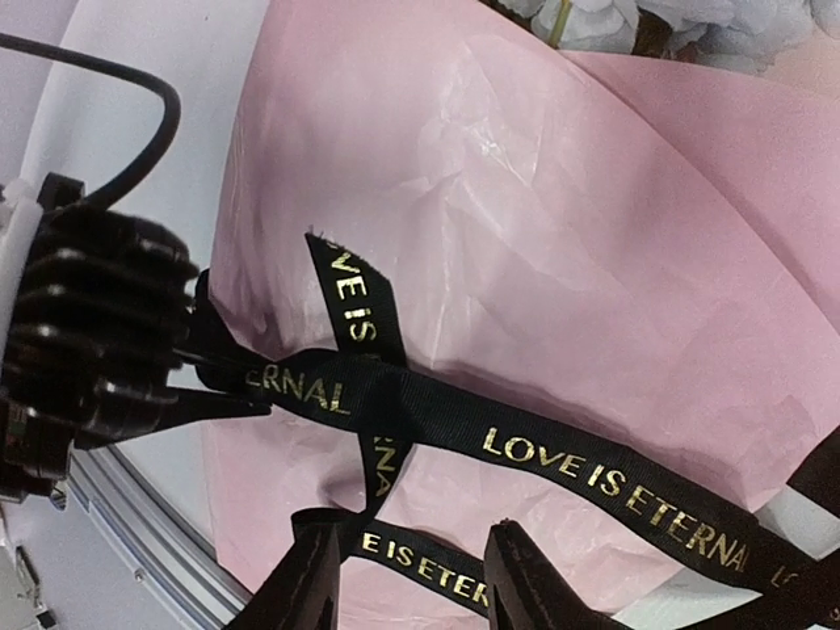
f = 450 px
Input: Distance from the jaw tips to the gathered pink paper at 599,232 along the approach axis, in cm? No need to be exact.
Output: 6
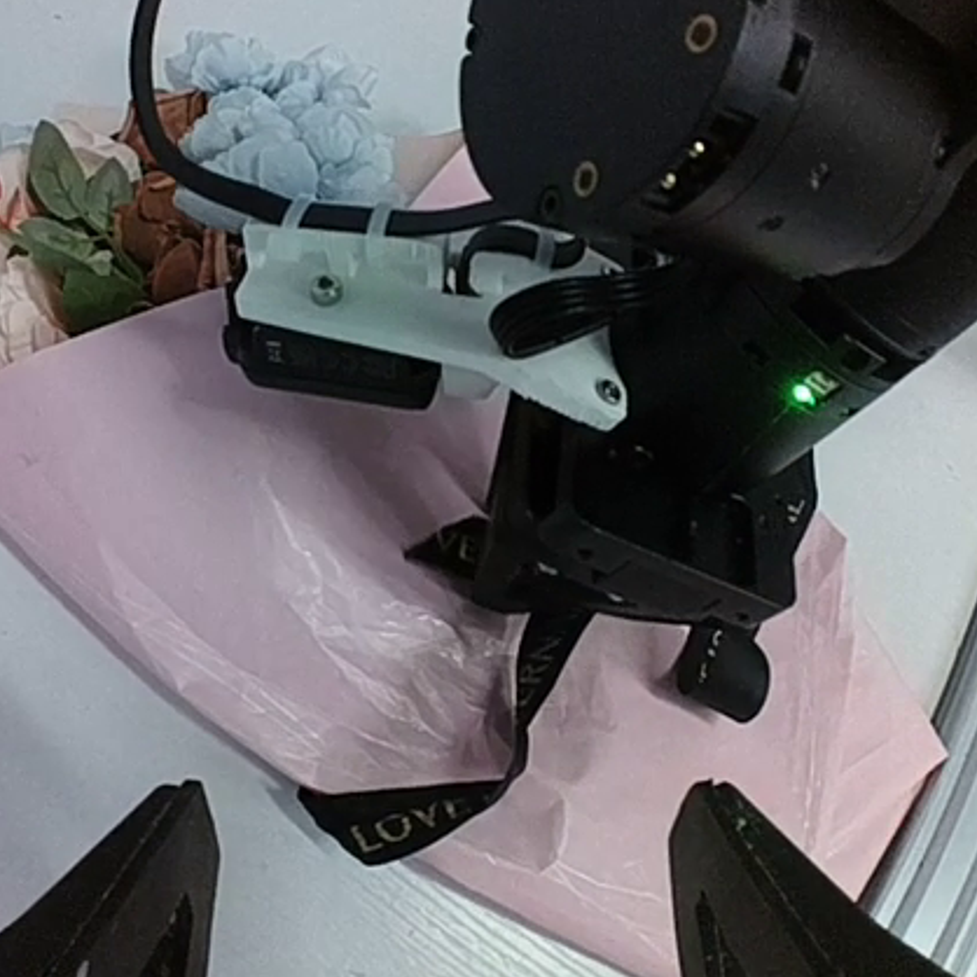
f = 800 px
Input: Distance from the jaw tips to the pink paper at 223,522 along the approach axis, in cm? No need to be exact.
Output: 12
